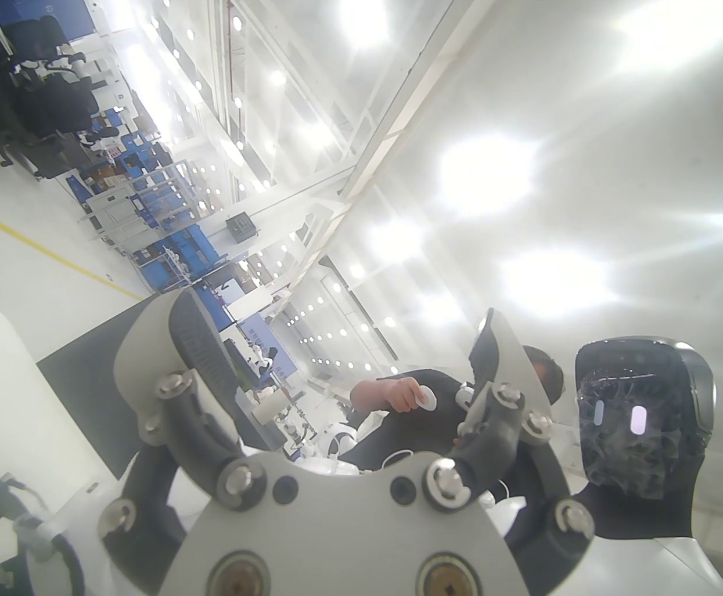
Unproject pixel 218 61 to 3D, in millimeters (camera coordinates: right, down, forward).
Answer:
(-2424, -4008, 4353)

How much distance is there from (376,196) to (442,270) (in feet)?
5.456

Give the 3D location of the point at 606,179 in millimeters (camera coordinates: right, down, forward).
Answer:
(2106, -1015, 2333)

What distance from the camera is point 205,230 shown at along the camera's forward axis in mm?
5369

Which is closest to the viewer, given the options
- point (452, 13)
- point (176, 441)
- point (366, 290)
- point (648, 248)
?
point (176, 441)

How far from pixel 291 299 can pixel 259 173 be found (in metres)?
3.409

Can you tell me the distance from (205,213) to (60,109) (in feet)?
11.185

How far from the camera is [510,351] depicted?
0.327 ft

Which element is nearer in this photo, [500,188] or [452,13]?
[452,13]

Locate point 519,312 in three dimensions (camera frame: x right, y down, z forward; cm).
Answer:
(217.2, 20.0, 386.6)

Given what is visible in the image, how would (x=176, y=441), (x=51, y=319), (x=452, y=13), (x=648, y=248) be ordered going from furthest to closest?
(x=648, y=248)
(x=452, y=13)
(x=51, y=319)
(x=176, y=441)

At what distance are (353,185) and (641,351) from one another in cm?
464.4

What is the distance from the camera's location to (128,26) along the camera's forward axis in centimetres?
422.6

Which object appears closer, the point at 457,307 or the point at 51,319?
the point at 51,319

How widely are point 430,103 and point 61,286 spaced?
415.6 cm

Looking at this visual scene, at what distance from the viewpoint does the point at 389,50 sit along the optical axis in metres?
2.791

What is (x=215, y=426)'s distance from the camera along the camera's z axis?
70mm

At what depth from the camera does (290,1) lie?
310.3 centimetres

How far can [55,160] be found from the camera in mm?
2790

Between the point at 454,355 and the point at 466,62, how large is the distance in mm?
4529

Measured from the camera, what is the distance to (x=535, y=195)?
2874 mm

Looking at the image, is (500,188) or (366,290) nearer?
(500,188)

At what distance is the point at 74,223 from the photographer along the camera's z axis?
10.981 feet
